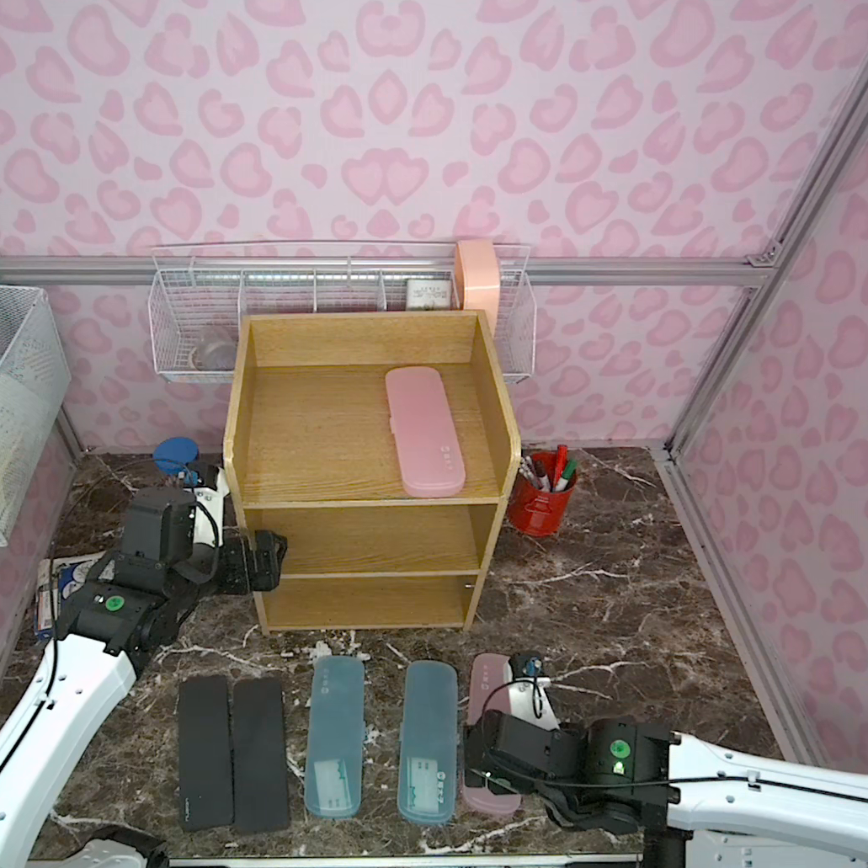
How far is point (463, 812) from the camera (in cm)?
81.4
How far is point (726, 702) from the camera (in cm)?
90.6
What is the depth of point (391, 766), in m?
0.85
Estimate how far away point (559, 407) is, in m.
1.21
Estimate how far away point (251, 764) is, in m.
0.85
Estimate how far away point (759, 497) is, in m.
1.05
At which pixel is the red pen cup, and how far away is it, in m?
(537, 504), 1.058 m
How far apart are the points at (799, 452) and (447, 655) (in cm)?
62.5
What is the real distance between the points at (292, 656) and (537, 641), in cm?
37.7
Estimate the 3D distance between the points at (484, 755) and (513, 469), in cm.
29.9
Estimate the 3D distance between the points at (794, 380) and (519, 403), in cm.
42.8
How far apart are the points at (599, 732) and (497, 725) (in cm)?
8.7
